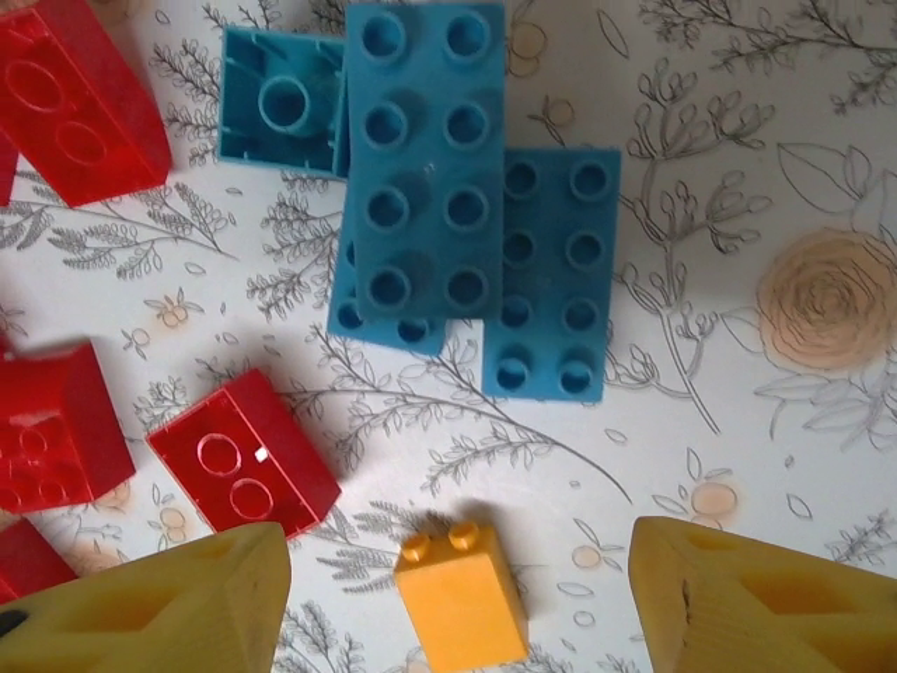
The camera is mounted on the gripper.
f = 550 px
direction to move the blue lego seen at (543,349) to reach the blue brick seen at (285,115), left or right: left
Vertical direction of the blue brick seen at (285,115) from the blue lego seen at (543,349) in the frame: up
